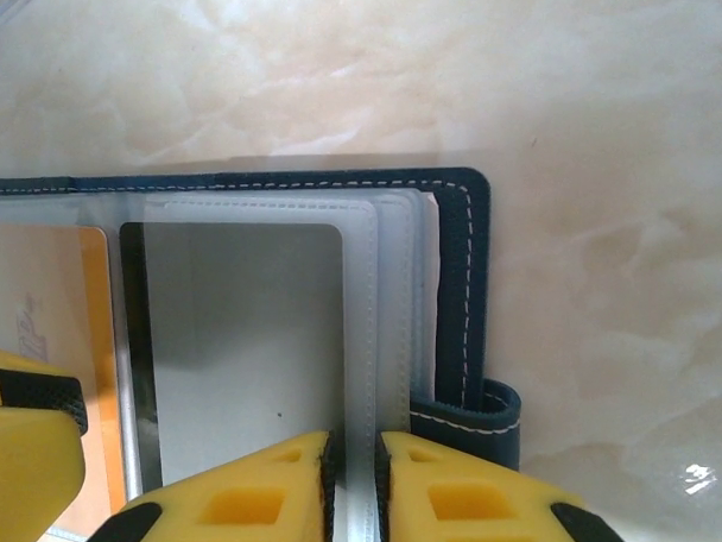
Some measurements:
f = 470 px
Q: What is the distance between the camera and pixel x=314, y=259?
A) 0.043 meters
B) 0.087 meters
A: B
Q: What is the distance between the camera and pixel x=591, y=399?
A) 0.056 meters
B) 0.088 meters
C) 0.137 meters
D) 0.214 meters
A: B
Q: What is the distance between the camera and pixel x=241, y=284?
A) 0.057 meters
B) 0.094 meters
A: B
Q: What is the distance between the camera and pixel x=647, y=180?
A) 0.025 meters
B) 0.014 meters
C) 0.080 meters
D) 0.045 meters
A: C
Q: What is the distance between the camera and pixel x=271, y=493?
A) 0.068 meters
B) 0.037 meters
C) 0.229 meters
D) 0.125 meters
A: A
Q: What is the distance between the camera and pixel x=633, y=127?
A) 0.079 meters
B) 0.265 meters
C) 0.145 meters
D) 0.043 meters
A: A
